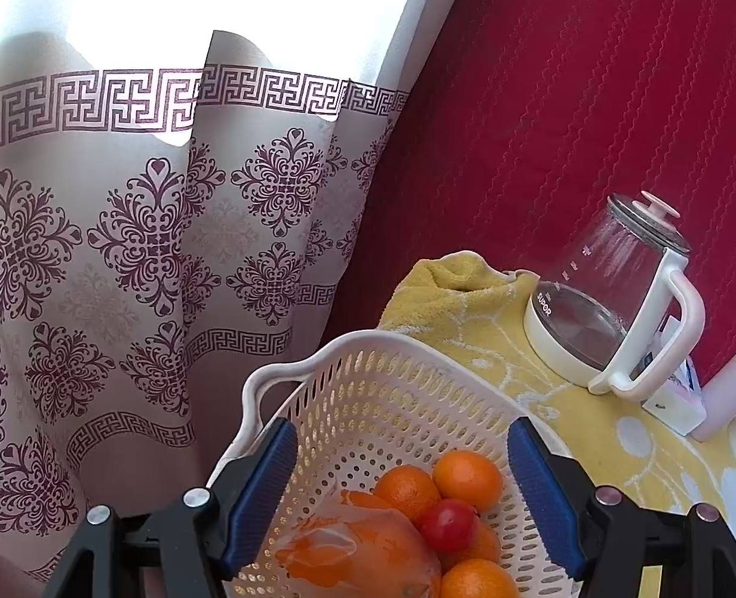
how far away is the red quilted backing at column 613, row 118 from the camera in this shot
59.3 cm
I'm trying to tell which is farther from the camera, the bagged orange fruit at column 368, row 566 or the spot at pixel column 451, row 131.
The spot at pixel column 451, row 131
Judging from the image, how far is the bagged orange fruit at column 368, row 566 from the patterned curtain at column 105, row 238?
30.9 cm
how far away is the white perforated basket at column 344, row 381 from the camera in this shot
19.3 cm
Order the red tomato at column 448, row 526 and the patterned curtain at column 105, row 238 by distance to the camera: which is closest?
The red tomato
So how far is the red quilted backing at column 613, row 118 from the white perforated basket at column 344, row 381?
79.9 cm
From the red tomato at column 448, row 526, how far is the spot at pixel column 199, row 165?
43.1 cm
